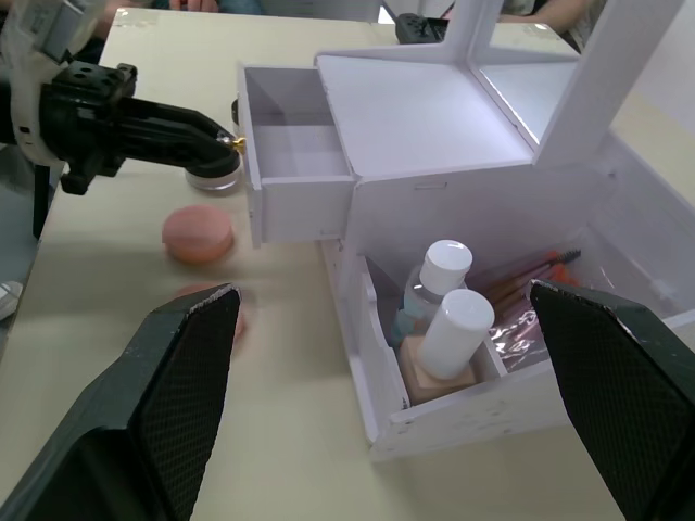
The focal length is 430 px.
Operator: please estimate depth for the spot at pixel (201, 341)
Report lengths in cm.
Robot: 7.7
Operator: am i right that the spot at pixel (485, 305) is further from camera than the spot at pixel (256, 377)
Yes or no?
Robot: No
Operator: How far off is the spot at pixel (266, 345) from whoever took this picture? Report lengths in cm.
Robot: 29.3
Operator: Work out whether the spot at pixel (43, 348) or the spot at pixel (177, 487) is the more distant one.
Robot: spot at pixel (43, 348)
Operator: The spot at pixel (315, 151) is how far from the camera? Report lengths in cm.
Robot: 32.1
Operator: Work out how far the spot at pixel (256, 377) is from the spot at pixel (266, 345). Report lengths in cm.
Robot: 2.4
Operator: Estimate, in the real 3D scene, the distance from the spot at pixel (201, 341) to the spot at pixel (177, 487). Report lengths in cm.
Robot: 2.4
